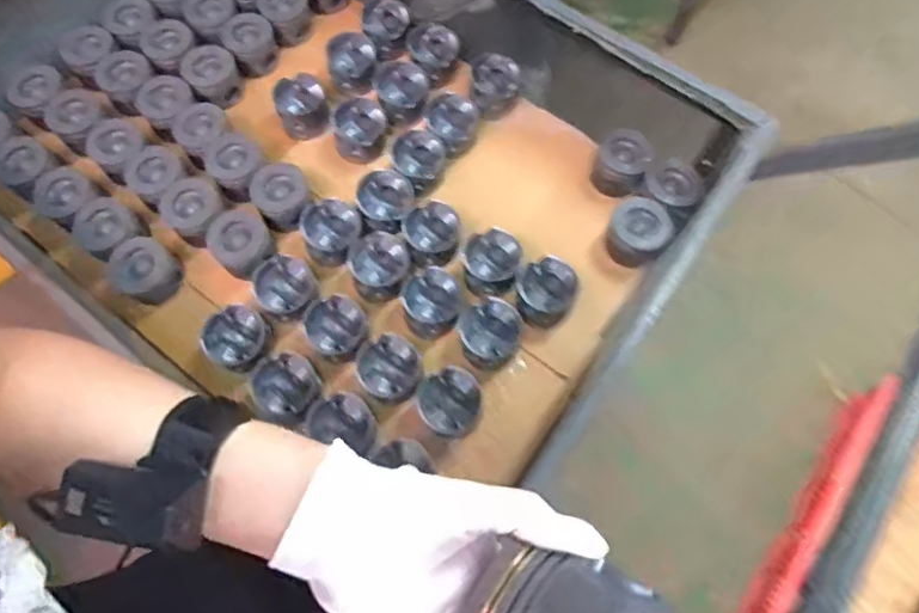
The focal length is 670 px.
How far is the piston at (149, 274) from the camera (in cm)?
104.5
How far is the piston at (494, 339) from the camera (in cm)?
100.2
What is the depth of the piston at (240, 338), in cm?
99.1
